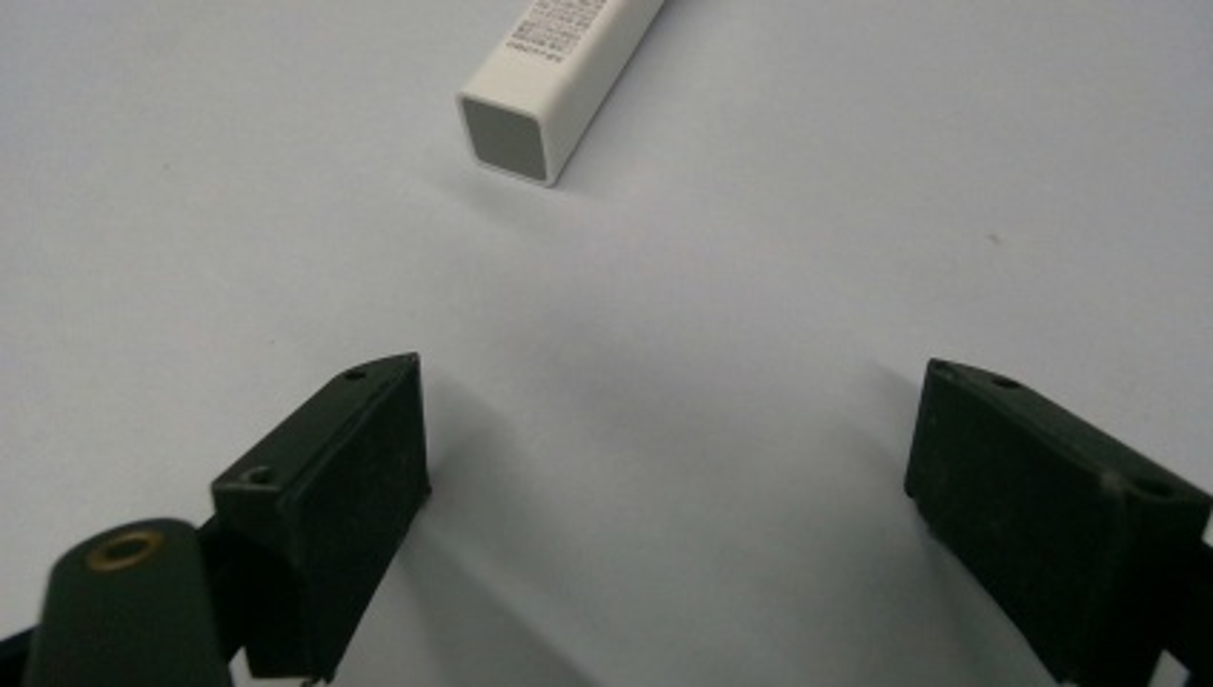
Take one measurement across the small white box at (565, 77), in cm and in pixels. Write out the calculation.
True span ≈ 2.3 cm
Edges: (504, 41), (602, 100)
Apparent span = √((602 − 504)² + (100 − 41)²) = 114 px
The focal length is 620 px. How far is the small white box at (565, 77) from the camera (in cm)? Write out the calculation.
Depth = focal length × true span ÷ apparent span = 620 × 2.3 ÷ 114 = 12.5 cm
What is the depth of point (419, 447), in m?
0.085
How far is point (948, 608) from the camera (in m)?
0.091
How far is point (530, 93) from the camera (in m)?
0.116
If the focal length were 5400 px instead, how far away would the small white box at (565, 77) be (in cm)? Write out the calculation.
Depth = focal length × true span ÷ apparent span = 5400 × 2.3 ÷ 114 = 108.9 cm
